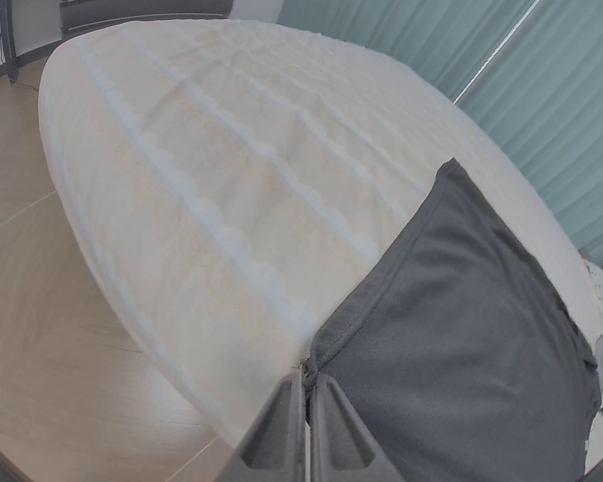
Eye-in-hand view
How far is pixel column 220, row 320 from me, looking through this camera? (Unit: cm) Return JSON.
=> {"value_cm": 11.4}
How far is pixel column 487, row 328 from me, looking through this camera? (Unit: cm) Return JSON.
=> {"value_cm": 16.3}
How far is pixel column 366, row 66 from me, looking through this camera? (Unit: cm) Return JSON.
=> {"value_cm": 56.5}
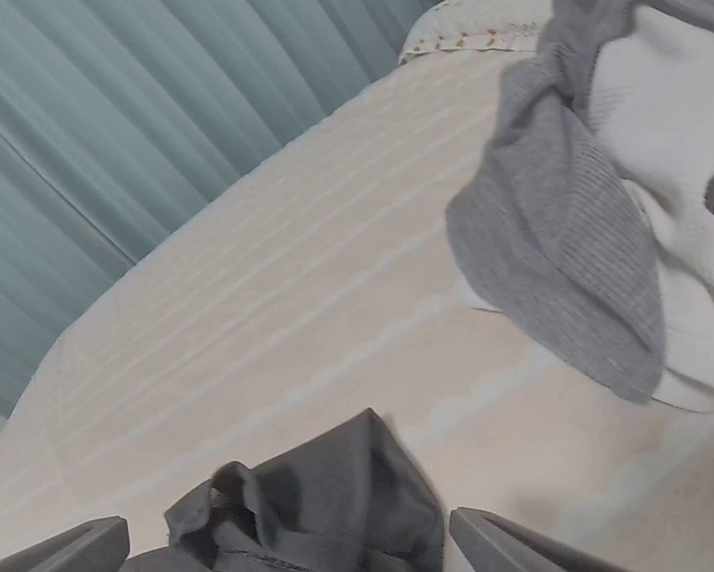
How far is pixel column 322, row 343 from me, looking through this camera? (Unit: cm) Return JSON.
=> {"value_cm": 26.7}
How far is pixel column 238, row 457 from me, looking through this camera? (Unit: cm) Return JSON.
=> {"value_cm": 21.8}
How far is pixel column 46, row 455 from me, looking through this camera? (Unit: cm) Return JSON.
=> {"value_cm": 38.5}
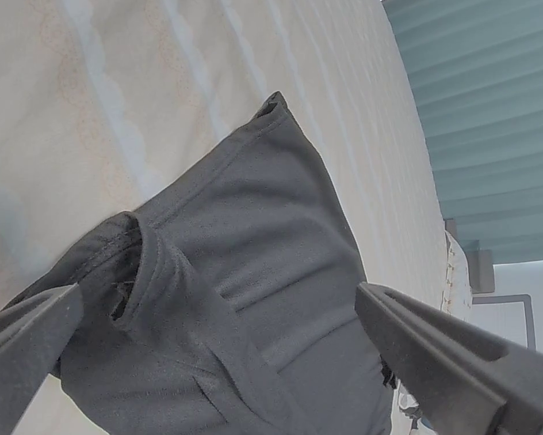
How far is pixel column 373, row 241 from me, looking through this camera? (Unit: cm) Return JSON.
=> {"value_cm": 47.8}
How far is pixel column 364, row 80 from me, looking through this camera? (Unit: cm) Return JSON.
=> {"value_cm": 53.5}
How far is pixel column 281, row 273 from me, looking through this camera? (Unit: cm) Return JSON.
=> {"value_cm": 26.5}
